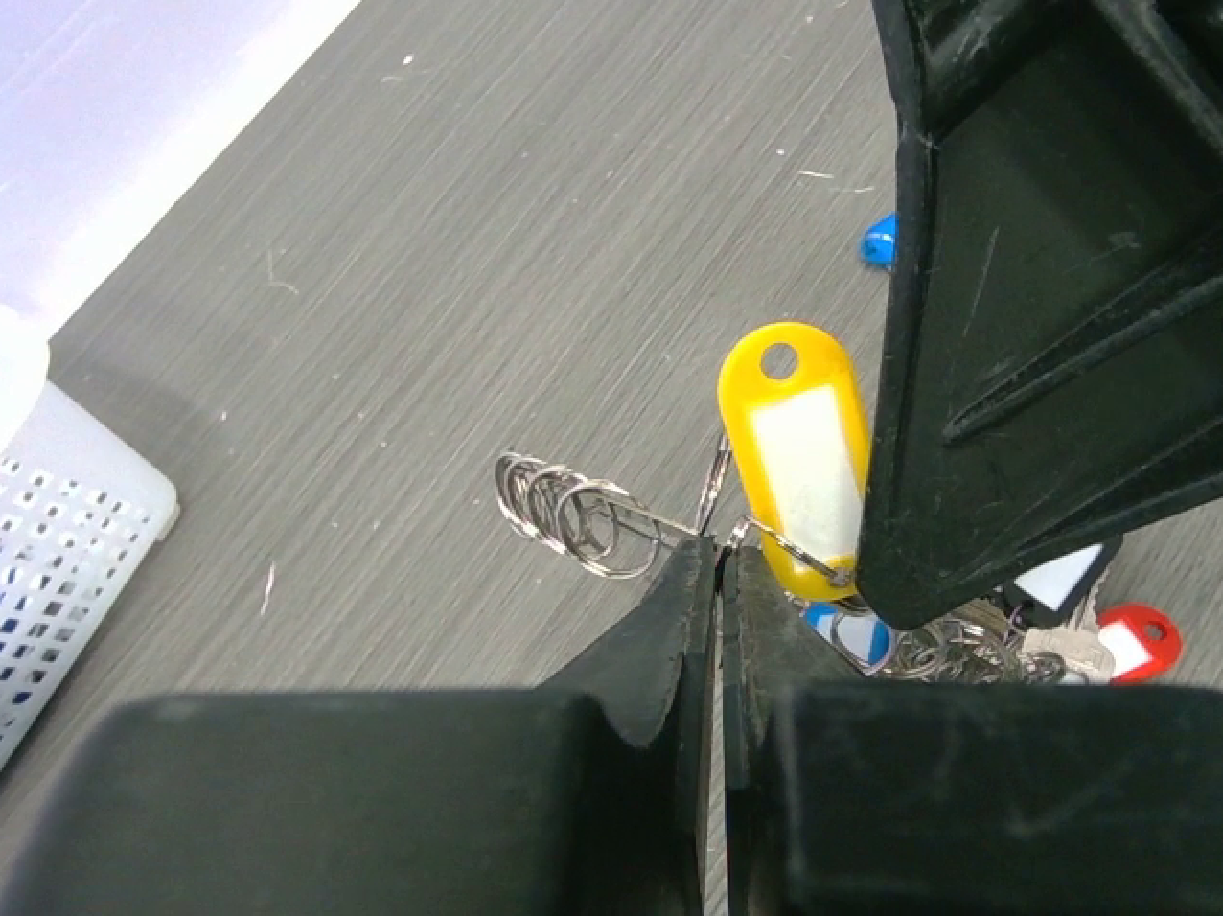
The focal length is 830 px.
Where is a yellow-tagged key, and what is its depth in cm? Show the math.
Location: (794, 416)
Opposite edges: (769, 326), (835, 569)
Span in pixels = √((835 - 769)² + (569 - 326)²) = 252 px
Actual span ≈ 4.2 cm
Depth = focal length × actual span / span in pixels = 830 × 4.2 / 252 = 13.8 cm
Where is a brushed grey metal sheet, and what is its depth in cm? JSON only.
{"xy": [462, 269], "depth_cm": 42.6}
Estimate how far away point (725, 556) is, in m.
0.135
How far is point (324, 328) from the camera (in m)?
0.447
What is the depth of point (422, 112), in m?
0.503
